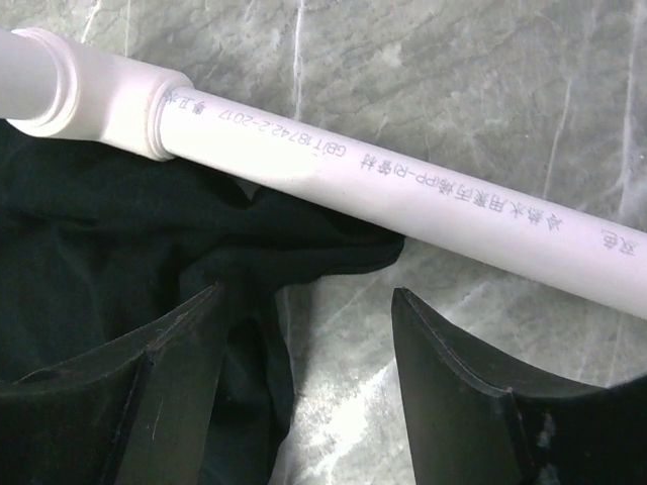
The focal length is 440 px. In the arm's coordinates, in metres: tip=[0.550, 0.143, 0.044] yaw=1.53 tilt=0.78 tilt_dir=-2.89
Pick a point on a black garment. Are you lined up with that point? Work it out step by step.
Black garment: pixel (69, 236)
Going straight down, the gripper lands at: (330, 278)
Gap right in the image ≈ -0.110 m
Gap up in the image ≈ 0.016 m
Image right, in the arm's axes = (cos(yaw), sin(yaw)) = (cos(1.53), sin(1.53)) = (0.041, 0.999)
Image up, in the arm's axes = (-sin(yaw), cos(yaw)) = (-0.999, 0.041)
Move = gap right · image right + gap up · image up = -0.110 · (0.041, 0.999) + 0.016 · (-0.999, 0.041) = (-0.020, -0.109) m
Goal = tip + move = (0.550, 0.143) + (-0.020, -0.109) = (0.530, 0.034) m
Length of the move = √((-0.020)² + (-0.109)²) = 0.111 m
Lined up (within 0.02 m)? 0.111 ≥ 0.02, so no
